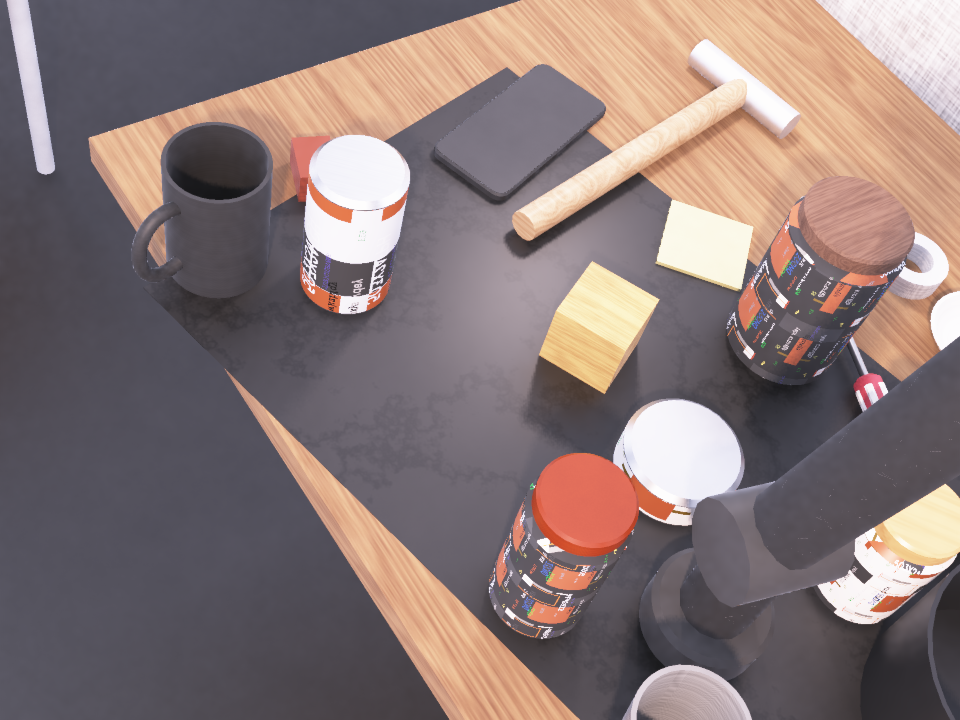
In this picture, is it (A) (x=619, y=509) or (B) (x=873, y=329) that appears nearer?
(A) (x=619, y=509)

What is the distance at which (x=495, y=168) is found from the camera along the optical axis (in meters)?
0.960

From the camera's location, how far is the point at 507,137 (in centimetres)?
98.1

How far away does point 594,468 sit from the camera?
0.669 metres

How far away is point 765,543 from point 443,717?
3.314 ft

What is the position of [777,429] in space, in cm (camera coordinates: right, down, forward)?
(21.7, 5.1, 87.5)

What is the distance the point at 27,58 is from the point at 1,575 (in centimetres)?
73.9

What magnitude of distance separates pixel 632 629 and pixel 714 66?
0.533 m

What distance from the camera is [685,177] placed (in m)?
1.005

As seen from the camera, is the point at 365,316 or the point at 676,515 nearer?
the point at 676,515

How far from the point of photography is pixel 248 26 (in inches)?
86.93

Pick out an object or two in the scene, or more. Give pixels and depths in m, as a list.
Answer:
- phone (519, 131): 0.988 m
- jar (820, 279): 0.799 m

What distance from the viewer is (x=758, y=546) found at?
2.086 ft

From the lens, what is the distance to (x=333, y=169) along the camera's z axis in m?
0.776

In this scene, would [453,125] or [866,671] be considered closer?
[866,671]

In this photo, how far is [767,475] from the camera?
85.1 cm

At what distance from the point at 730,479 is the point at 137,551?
103.6 centimetres

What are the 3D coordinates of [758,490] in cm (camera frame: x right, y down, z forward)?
(15.4, 7.2, 66.3)
